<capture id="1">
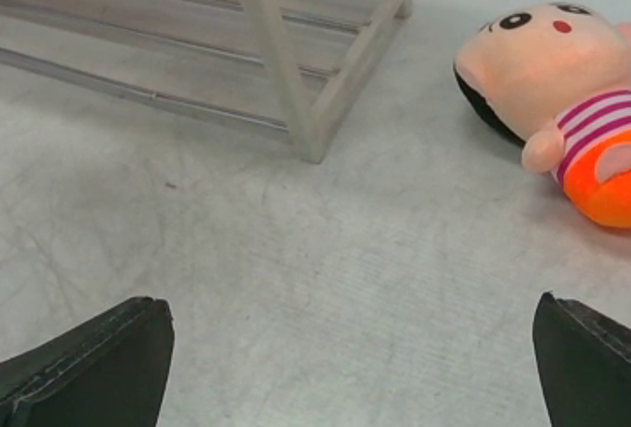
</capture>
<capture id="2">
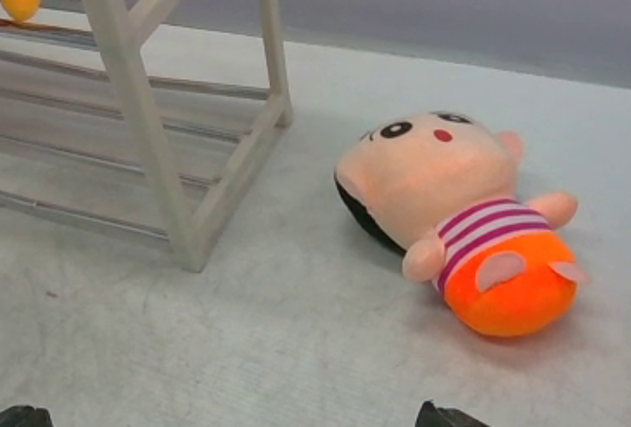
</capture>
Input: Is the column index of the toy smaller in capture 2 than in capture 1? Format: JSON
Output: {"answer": "yes"}
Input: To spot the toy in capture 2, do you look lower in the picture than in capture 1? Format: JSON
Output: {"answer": "yes"}
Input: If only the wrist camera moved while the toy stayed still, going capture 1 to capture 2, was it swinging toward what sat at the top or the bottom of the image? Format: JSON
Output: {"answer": "the top"}
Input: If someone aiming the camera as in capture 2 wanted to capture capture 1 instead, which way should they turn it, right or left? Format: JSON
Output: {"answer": "left"}
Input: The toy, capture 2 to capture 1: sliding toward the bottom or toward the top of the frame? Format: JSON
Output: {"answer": "toward the top"}
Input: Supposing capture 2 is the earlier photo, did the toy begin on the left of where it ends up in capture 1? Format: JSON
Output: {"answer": "yes"}
